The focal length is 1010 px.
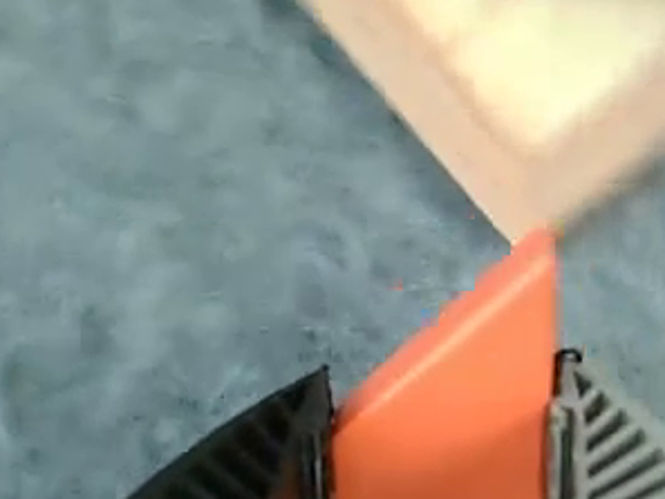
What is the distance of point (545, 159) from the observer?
152 mm

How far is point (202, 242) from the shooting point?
0.18m

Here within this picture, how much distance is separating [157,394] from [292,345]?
0.03 metres

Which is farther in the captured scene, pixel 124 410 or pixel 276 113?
pixel 124 410

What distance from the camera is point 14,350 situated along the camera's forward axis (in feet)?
0.62

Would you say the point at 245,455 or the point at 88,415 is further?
the point at 88,415

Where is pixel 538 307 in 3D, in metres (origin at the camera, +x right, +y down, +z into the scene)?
(0.025, 0.007, 0.122)

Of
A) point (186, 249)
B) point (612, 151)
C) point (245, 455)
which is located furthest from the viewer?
point (186, 249)

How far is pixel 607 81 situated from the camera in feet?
0.49

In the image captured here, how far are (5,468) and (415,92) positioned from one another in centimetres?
10.9

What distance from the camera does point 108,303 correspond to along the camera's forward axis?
0.601 feet

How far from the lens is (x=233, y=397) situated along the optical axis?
18.3 centimetres

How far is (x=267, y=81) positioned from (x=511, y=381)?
0.07 m

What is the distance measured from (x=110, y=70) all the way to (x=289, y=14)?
1.26 inches

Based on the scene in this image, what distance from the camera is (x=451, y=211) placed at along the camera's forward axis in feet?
0.54

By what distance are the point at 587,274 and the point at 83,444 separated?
0.10 meters

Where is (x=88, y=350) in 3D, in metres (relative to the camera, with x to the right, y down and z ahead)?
(-0.044, 0.018, 0.187)

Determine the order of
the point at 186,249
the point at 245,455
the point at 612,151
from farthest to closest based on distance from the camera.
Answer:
the point at 186,249, the point at 612,151, the point at 245,455

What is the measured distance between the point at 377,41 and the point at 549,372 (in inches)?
2.33

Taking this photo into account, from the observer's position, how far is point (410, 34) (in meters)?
0.15

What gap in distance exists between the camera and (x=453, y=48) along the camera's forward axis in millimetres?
153

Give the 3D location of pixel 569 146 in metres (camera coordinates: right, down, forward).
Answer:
(0.036, -0.016, 0.152)

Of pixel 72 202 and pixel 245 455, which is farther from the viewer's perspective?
pixel 72 202
